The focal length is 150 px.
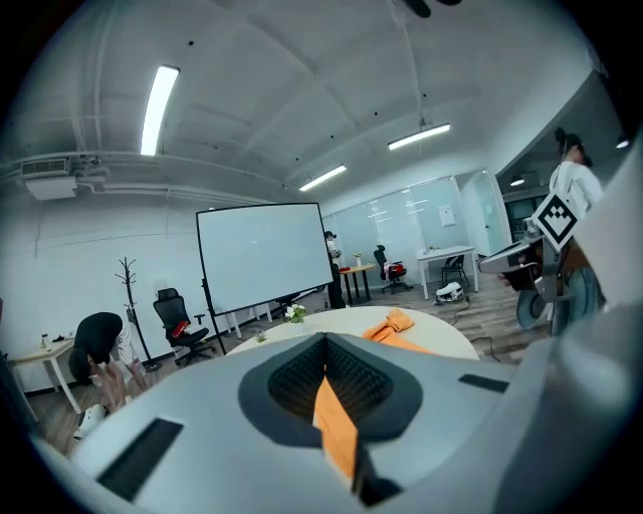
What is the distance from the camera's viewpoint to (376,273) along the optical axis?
12.882 ft

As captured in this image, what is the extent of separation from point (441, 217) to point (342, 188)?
277.0cm

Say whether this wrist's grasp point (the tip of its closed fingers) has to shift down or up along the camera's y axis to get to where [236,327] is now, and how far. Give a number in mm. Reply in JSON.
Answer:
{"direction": "down", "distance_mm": 1184}

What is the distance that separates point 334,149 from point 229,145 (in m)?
2.25

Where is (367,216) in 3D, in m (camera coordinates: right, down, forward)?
(1.232, -1.158, 3.903)

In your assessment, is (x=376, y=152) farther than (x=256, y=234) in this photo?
Yes

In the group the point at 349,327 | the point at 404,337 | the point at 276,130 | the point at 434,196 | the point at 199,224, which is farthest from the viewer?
the point at 434,196

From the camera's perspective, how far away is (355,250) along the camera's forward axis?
4.19 m

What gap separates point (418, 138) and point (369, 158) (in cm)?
177.3

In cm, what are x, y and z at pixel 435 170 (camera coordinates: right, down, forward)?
(270.7, -212.1, 278.5)

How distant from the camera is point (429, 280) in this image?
3181 mm

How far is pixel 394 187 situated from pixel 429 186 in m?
0.86

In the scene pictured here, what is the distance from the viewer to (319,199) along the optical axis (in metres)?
4.66

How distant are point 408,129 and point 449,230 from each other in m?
2.52

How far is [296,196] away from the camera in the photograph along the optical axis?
476.2 cm

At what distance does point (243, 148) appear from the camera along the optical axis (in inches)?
102.24

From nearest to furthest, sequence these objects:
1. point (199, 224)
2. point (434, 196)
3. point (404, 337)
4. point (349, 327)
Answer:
point (404, 337), point (349, 327), point (199, 224), point (434, 196)

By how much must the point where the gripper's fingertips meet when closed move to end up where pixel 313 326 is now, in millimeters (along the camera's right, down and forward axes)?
(-50, 328, 699)

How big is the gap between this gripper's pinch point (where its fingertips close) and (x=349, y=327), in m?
0.67

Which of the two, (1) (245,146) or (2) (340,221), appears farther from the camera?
(2) (340,221)

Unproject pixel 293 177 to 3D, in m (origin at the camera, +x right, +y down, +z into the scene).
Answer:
(-0.766, -2.284, 3.869)

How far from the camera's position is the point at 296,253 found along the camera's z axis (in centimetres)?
145.6

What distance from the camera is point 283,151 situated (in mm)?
3059

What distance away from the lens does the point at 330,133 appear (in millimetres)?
2763

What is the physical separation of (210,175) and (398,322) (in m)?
4.14

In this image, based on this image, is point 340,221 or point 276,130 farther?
point 340,221

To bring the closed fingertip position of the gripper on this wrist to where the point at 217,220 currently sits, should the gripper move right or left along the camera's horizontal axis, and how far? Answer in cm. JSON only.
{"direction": "left", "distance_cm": 90.3}
